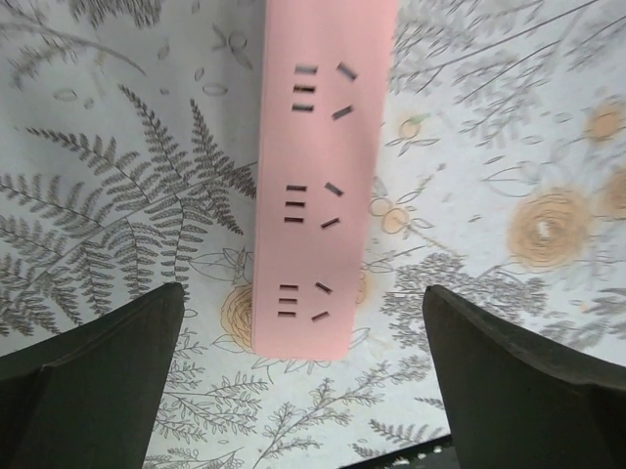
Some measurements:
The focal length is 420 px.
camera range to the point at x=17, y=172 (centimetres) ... 17.7
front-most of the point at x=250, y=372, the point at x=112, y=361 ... point at x=112, y=361
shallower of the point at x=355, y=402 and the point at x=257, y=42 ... point at x=257, y=42
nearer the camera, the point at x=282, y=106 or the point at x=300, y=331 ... point at x=282, y=106
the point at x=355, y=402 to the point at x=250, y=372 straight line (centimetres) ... 6.1
